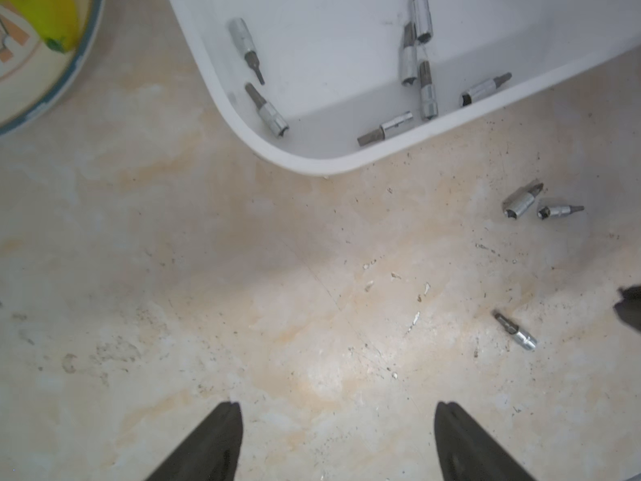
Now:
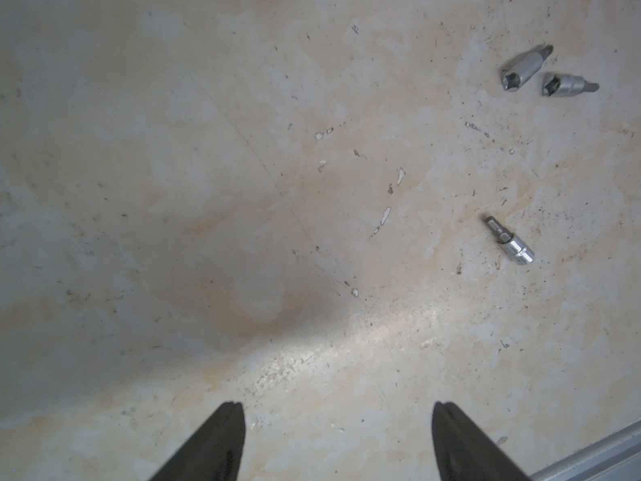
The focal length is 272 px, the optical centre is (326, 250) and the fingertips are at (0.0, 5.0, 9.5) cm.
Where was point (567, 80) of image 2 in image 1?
[555, 209]
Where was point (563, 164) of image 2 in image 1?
[558, 266]
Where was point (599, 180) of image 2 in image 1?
[591, 275]
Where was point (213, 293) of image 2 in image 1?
[293, 382]
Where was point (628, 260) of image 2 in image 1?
[622, 337]
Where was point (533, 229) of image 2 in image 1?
[536, 318]
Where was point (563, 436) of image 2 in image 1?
out of view
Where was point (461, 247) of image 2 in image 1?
[477, 336]
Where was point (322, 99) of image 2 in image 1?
[368, 241]
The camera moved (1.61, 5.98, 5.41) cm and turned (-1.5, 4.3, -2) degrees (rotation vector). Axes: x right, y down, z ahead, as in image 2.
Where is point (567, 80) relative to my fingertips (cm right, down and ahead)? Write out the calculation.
Same point in image 1: (555, 209)
Lens distortion: small
Corrected for the turn = (555, 209) rotated by (1.5, -4.3, 2) degrees = (524, 212)
Parallax in y = 212 − 80 = 132 px
Pixels from centre = 212 − 250 = -38 px
Depth = (focal length × move down − pixels from centre × move ahead) / parallax = (272 × 5.98 − (-38) × 5.41) / 132 = (1626.56 − (-205.58)) / 132 = 1832.14 / 132 = 13.9 cm
Right of the camera ≈ 12.3 cm
Down from the camera ≈ -8.2 cm
Offset = (right, down, depth) − fingertips = (12.3, -8.2, 13.9) − (0.0, 5.0, 9.5) = (12.3, -13.2, 4.4) cm
Between the fingers? no
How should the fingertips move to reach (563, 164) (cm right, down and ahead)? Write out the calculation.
Same point in image 1: (558, 266)
Lens distortion: small
Corrected for the turn = (558, 266) rotated by (1.5, -4.3, 2) degrees = (524, 265)
Parallax in y = 265 − 164 = 101 px
Pixels from centre = 265 − 250 = 15 px
Depth = (focal length × move down − pixels from centre × move ahead) / parallax = (272 × 5.98 − 15 × 5.41) / 101 = (1626.56 − 81.15) / 101 = 1545.41 / 101 = 15.3 cm
Right of the camera ≈ 13.3 cm
Down from the camera ≈ -4.6 cm
Offset = (right, down, depth) − fingertips = (13.3, -4.6, 15.3) − (0.0, 5.0, 9.5) = (13.3, -9.6, 5.8) cm
Between the fingers? no
